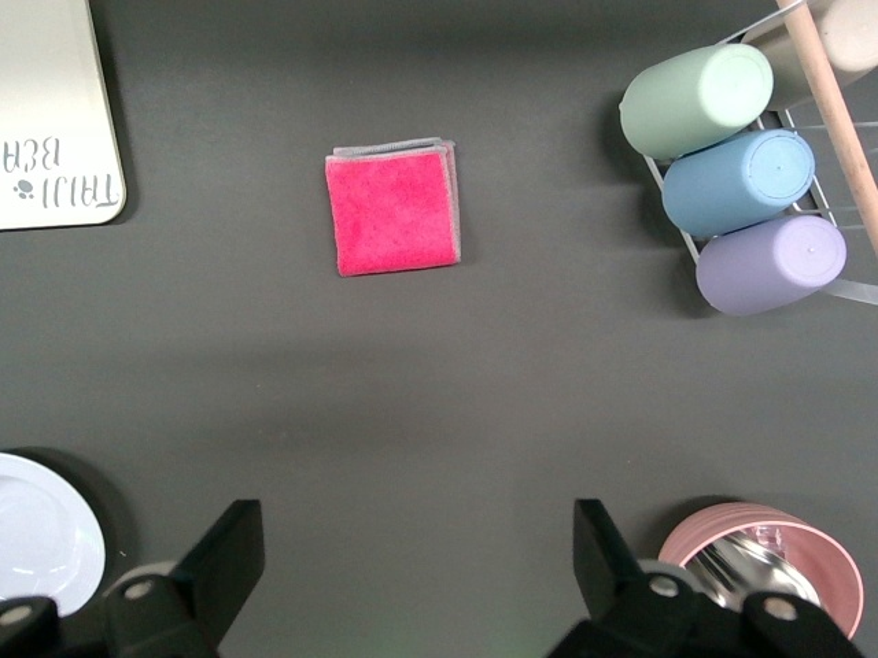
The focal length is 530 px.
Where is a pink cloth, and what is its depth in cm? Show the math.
Location: (394, 210)
Edge pixels: (332, 213), (459, 200)
Size in pixels = sqrt((459 - 332)^2 + (213 - 200)^2) = 128 px
Real size ≈ 12.2 cm
Depth = focal length * real size / size in pixels = 530 * 12.2 / 128 = 50.5 cm
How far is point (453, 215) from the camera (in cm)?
50.6
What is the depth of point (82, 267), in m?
0.549
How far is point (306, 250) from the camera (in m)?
0.536
